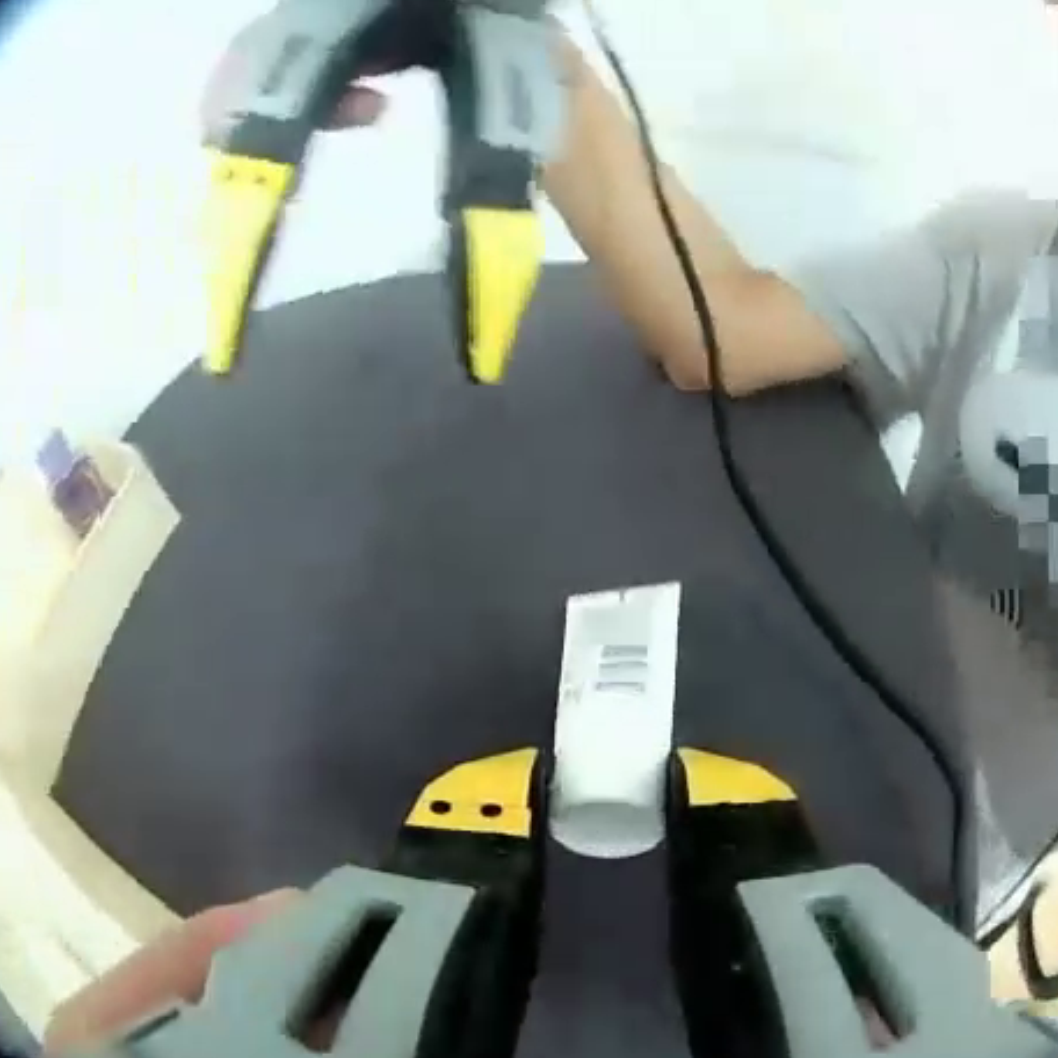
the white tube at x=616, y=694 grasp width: 3 cm
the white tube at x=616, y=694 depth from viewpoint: 12 cm
